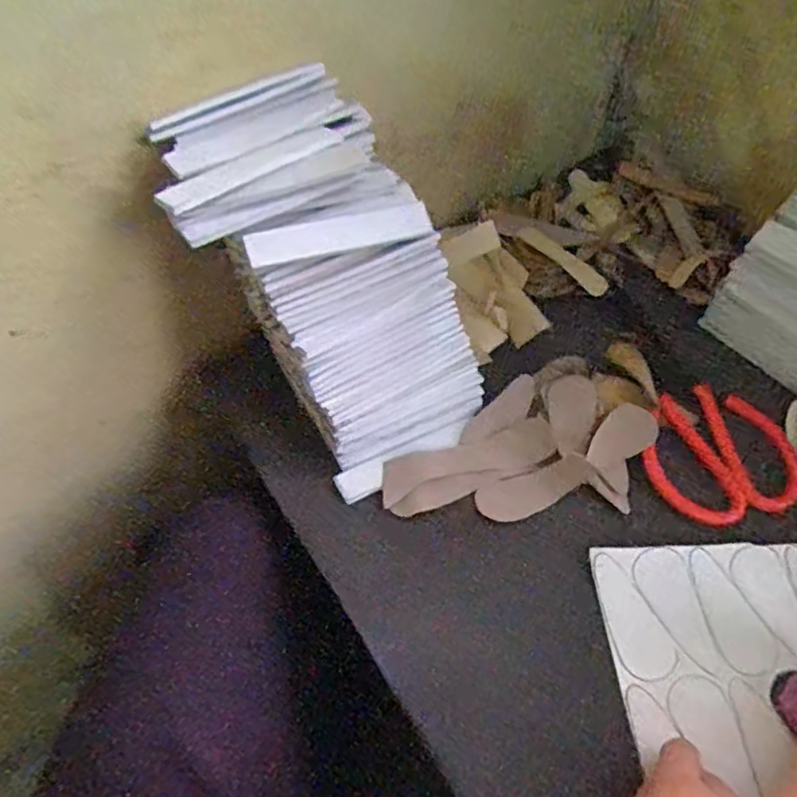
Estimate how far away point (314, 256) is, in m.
0.343
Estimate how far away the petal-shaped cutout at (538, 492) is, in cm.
39.1
